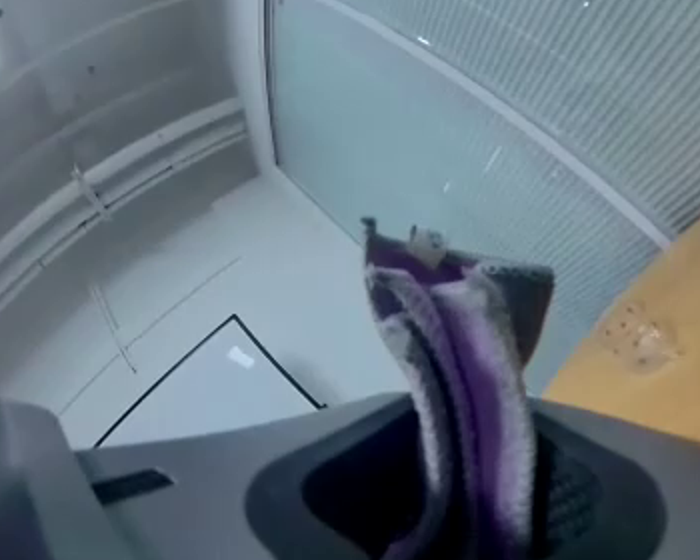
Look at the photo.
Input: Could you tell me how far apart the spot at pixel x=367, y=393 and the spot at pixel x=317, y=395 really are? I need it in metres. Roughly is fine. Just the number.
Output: 0.25
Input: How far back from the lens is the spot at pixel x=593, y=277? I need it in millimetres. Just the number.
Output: 678
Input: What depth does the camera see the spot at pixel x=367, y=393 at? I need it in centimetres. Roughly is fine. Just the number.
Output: 153
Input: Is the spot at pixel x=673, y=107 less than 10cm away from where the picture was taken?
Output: No.
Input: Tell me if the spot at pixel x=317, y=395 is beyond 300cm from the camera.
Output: No.
